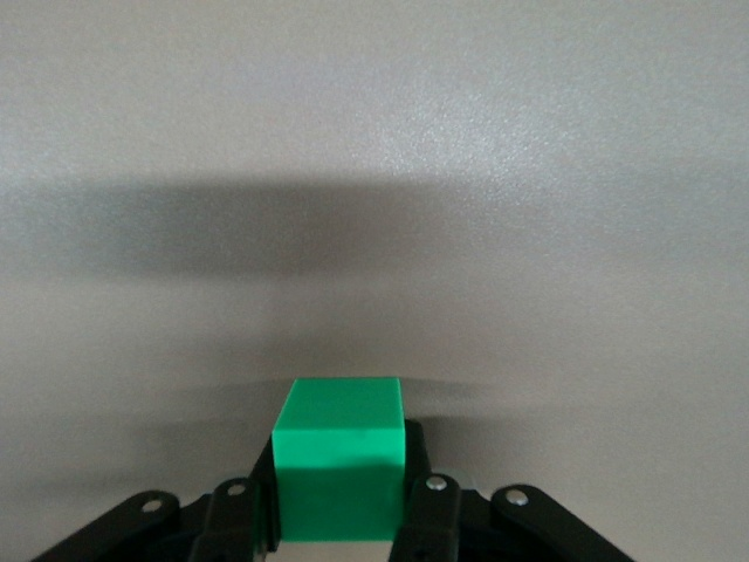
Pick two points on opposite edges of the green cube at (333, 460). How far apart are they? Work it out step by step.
Real span ≈ 3.5 cm
Edges: (273, 460), (405, 460)
Span in the image = 405 - 273 = 132 px
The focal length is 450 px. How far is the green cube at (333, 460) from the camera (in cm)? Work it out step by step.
Depth = focal length * real span / span in the image = 450 * 3.5 / 132 = 11.9 cm
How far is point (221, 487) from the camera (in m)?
0.116
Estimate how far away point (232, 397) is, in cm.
14.8
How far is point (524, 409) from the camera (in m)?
0.149
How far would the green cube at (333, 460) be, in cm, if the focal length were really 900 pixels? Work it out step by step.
Depth = focal length * real span / span in the image = 900 * 3.5 / 132 = 23.9 cm
